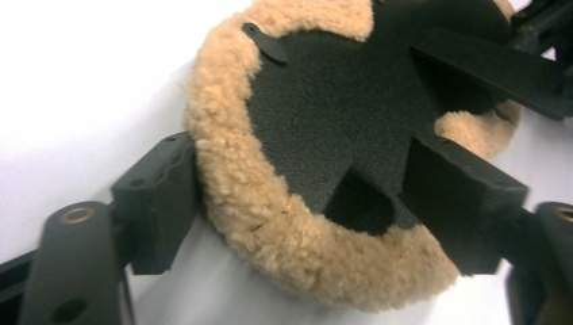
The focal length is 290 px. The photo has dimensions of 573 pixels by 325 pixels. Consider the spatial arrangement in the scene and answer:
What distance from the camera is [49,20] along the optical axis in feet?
0.39

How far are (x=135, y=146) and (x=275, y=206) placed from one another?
60mm

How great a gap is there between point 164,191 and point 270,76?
59 mm

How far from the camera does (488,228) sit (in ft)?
0.22

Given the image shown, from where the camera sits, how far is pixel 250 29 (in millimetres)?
111

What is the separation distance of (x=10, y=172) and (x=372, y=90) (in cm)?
13.1

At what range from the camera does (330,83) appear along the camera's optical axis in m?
0.12

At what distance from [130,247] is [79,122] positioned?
0.06 meters

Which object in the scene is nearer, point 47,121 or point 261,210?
point 261,210

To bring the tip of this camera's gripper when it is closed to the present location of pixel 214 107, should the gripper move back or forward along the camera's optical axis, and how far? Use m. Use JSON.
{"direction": "back", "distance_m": 0.019}

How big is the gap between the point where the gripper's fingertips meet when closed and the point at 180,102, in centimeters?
5.5

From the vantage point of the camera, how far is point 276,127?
9.9 centimetres

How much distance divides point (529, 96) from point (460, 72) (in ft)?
0.11

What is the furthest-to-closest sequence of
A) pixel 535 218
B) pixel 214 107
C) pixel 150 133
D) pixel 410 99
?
pixel 410 99
pixel 150 133
pixel 214 107
pixel 535 218

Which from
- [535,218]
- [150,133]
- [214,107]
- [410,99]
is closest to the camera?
[535,218]

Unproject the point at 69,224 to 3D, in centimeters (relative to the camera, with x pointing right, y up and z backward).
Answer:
(-4.6, -1.3, -6.1)

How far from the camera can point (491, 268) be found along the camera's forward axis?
0.07 m

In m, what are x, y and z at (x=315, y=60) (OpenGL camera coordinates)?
(0.012, 0.042, -0.120)

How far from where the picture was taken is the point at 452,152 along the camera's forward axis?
83 mm

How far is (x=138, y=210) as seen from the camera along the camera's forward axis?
0.06 metres

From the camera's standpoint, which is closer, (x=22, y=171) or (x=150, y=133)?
(x=22, y=171)

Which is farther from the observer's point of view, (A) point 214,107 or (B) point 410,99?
(B) point 410,99

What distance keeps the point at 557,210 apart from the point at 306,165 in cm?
6.3

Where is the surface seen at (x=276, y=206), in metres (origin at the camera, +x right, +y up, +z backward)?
(-0.003, -0.012, -0.081)

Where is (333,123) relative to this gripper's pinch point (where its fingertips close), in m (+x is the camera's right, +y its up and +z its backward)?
(0.012, 0.010, -0.001)

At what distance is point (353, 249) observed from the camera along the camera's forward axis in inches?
3.25

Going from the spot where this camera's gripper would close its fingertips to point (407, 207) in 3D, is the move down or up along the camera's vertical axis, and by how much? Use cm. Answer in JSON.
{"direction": "down", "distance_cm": 2.0}
